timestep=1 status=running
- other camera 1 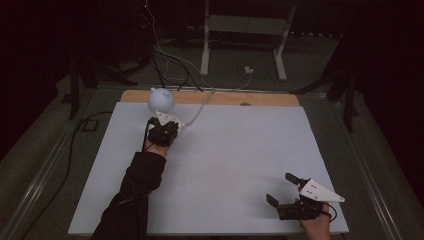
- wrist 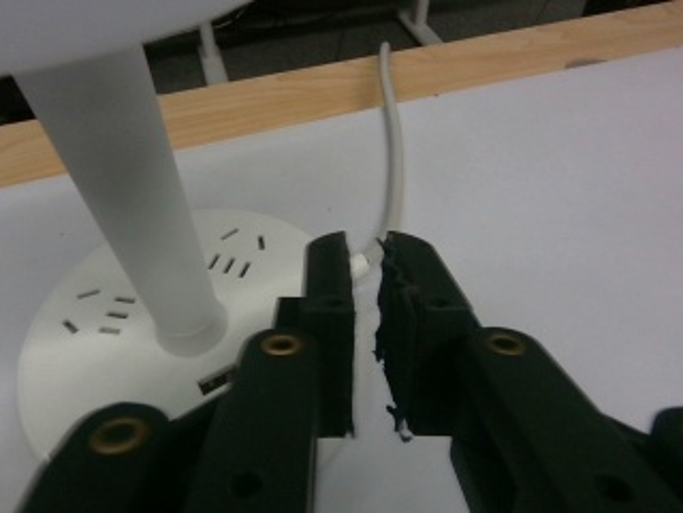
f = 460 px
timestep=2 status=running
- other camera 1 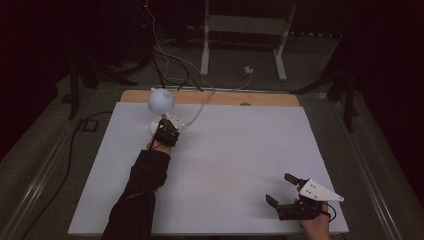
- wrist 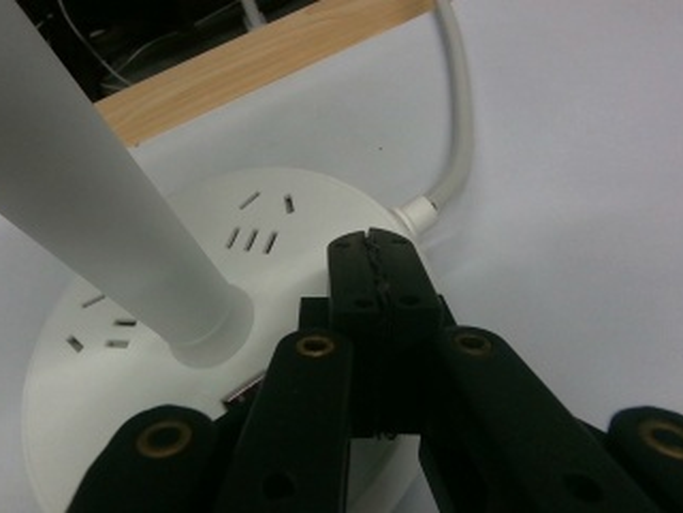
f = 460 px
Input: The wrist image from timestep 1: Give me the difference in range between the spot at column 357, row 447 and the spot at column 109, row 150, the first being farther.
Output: Around 7.0 cm.
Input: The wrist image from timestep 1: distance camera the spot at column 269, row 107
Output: Around 32.2 cm.
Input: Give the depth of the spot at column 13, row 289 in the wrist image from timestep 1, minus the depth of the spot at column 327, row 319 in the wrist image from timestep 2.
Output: 11.0 cm.
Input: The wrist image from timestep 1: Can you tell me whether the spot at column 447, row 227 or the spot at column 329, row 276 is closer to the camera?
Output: The spot at column 329, row 276.
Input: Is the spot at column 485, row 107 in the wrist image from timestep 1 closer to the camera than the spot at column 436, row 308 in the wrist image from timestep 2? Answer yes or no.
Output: No.
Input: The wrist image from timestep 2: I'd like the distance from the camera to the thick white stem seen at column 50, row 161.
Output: Around 6.5 cm.
